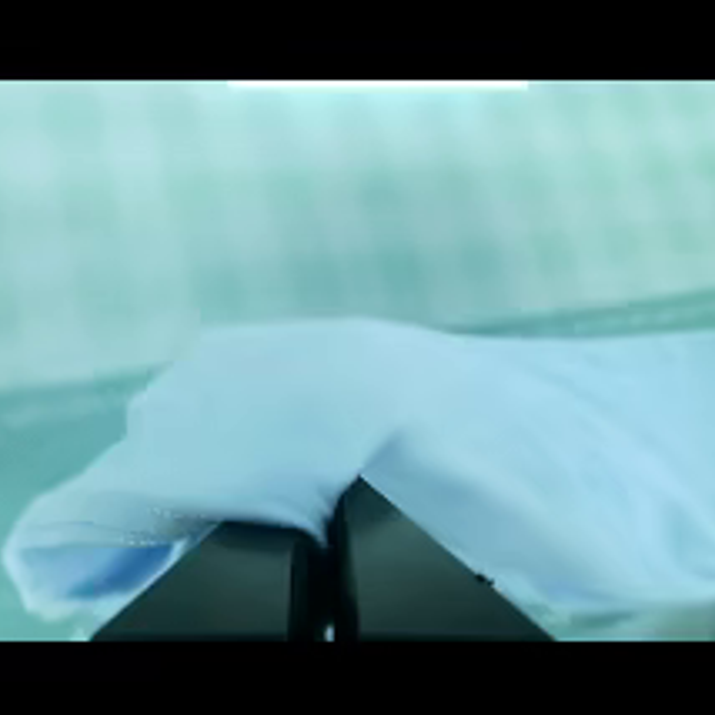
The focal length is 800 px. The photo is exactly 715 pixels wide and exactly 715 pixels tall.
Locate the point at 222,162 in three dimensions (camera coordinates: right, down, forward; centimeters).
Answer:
(-10.4, -15.1, 61.8)

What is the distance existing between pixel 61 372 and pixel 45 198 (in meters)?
0.130

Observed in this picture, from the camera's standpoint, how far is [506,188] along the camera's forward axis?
0.714 metres

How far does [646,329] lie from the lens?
71.8 cm

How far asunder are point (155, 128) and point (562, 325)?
0.366 meters

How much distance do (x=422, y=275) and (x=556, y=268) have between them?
0.132 metres

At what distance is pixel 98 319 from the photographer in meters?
0.534

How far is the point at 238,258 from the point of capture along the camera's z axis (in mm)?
592

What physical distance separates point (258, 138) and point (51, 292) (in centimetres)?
21.1

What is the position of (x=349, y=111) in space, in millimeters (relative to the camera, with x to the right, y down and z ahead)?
(-7, -207, 682)

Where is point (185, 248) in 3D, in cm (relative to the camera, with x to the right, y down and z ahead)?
(-12.4, -7.9, 57.9)

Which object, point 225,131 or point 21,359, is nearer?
point 21,359

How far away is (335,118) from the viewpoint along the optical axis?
674mm

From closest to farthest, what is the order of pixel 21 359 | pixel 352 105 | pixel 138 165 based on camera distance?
pixel 21 359, pixel 138 165, pixel 352 105

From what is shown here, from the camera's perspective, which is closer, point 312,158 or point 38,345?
point 38,345

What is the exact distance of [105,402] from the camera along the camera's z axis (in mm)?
515

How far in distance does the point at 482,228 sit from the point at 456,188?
0.137 feet

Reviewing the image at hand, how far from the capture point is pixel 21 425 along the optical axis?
49.0cm

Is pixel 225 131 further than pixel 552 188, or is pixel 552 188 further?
pixel 552 188

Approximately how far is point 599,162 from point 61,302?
510 mm

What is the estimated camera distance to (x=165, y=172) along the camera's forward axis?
0.597 m

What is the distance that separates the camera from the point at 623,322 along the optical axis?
2.331ft

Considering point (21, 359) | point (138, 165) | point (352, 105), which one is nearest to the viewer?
point (21, 359)
